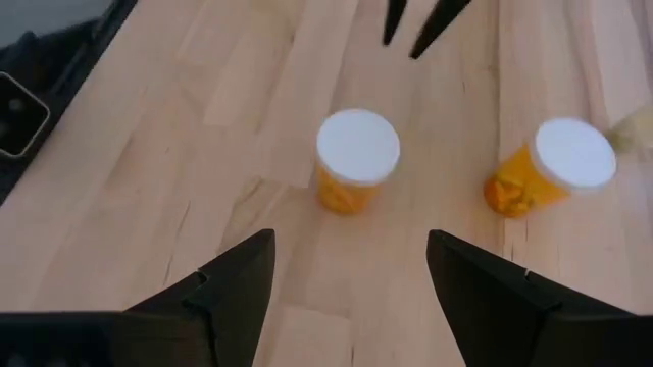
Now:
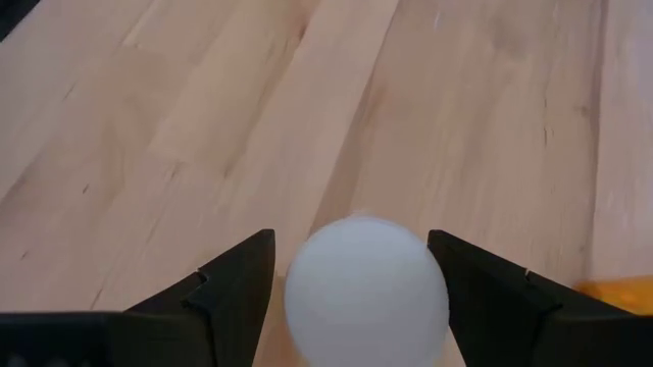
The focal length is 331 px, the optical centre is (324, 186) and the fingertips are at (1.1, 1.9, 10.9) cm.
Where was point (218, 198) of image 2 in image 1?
[254, 146]
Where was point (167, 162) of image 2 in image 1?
[216, 128]
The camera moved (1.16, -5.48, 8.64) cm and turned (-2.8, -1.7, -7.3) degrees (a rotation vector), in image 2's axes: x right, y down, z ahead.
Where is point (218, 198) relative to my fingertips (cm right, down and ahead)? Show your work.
In image 1: (254, 146)
Lens distortion: small
With the camera's turn undone = (254, 146) rotated by (2.8, 1.7, 7.3) degrees = (270, 122)
Shift in y = 122 − 198 = -76 px
Pixels from centre = 122 − 186 = -64 px
Depth = (focal length × move down − pixels from centre × move ahead) ÷ shift = (331 × (-5.48) − (-64) × 8.64) ÷ (-76) = (-1813.88 − (-552.96)) ÷ (-76) = -1260.92 ÷ (-76) = 16.6 cm
Right of the camera = (x − centre x) × depth ÷ focal length = (218 − 324) × 16.6 ÷ 331 = -5.3 cm
Down from the camera = (y − centre y) × depth ÷ focal length = (198 − 186) × 16.6 ÷ 331 = 0.6 cm
From the fingertips = (right, down, depth) − fingertips = (-5.3, 0.6, 16.6) − (1.1, 1.9, 10.9) = (-6.4, -1.3, 5.7) cm
Is that point where the fingertips would close? no
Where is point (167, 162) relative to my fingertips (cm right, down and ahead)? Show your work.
In image 1: (216, 128)
Lens distortion: small
With the camera's turn undone = (216, 128) rotated by (2.8, 1.7, 7.3) degrees = (235, 99)
Shift in x = 235 − 167 = 68 px
Pixels from centre = 235 − 324 = -89 px
Depth = (focal length × move right − pixels from centre × move ahead) ÷ shift = (331 × 1.16 − (-89) × 8.64) ÷ 68 = (383.96 − (-768.96)) ÷ 68 = 1152.92 ÷ 68 = 17.0 cm
Right of the camera = (x − centre x) × depth ÷ focal length = (167 − 324) × 17.0 ÷ 331 = -8.1 cm
Down from the camera = (y − centre y) × depth ÷ focal length = (162 − 186) × 17.0 ÷ 331 = -1.2 cm
From the fingertips = (right, down, depth) − fingertips = (-8.1, -1.2, 17.0) − (1.1, 1.9, 10.9) = (-9.2, -3.1, 6.1) cm
Is that point where the fingertips would close? no
